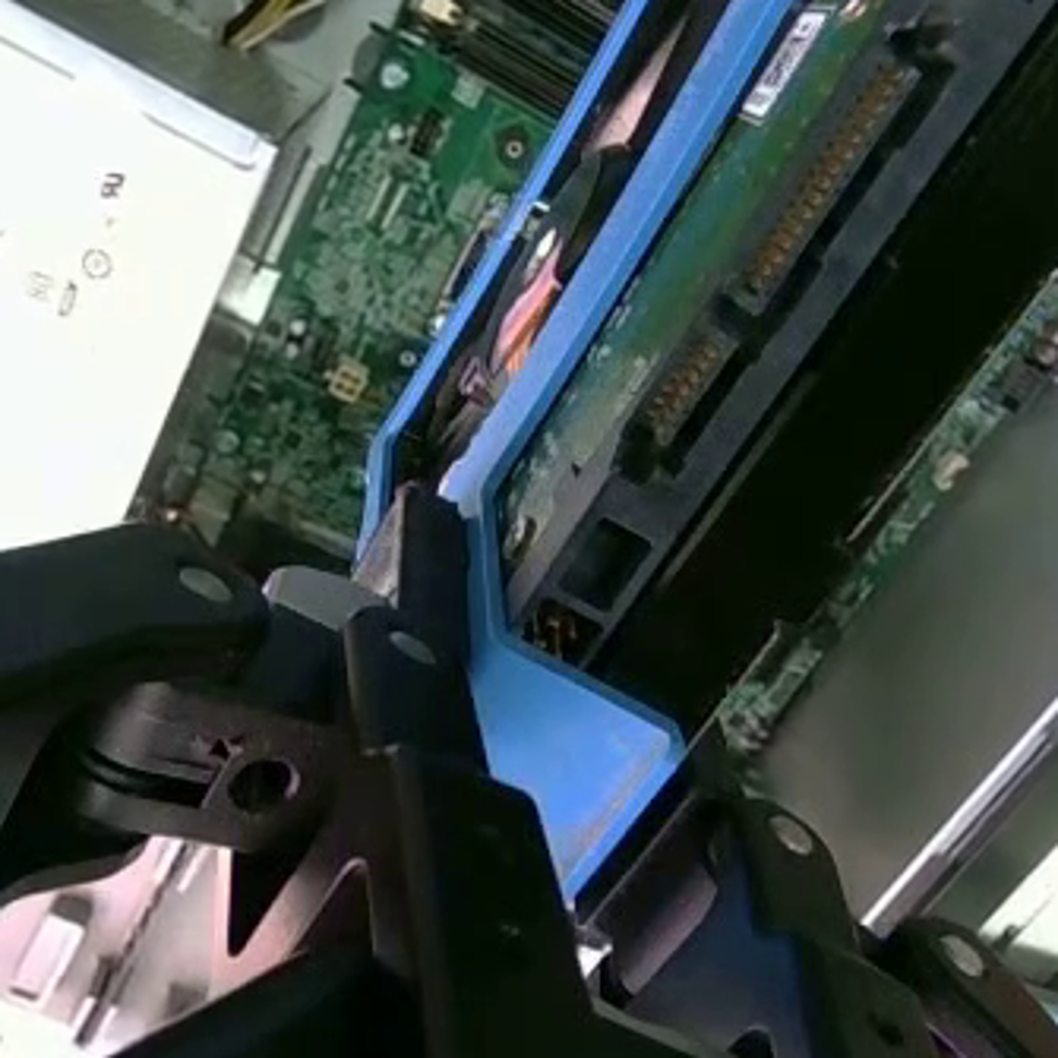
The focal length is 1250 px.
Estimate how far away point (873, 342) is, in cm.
12.4
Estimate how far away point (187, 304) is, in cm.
27.9
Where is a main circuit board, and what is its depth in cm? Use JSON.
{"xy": [402, 216], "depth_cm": 40.3}
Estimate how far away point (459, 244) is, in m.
0.41
